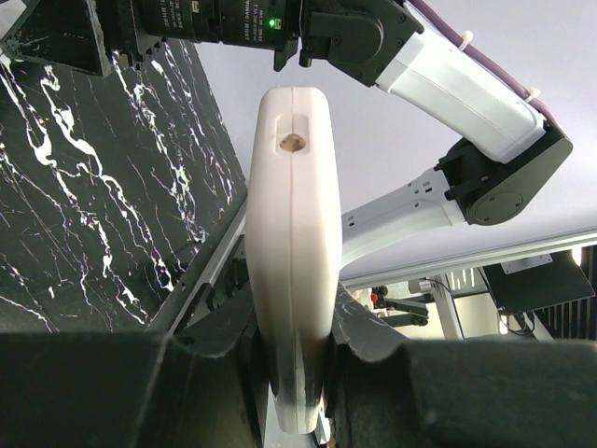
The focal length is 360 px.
Input: What depth would a depth sensor at the camera report for the point at (388, 293) (centimetres)? A rough figure will do.
Output: 144 centimeters
Input: Quick one: how much further out is the point at (567, 153) than the point at (417, 37) (centimetres)? A rough figure will do.
Output: 7 centimeters
Input: Could you work out the distance between the point at (104, 161) and the point at (54, 145) (centimetres)? A rough figure will do.
Output: 6 centimeters
Input: How far is the point at (104, 161) from where the picture was taken (centimetres)? A rough figure will do.
Output: 35 centimeters
Input: Is the point at (27, 206) at a shallower depth than the point at (297, 315)?
Output: no
Input: Where along the depth axis is the point at (54, 145), counting from the camera (centimetres)? A rough figure will do.
Output: 29 centimeters
Input: Please estimate how far the point at (297, 315) lies from the point at (567, 153). (Unit: centimetres) A rough figure will do.
Output: 38 centimeters
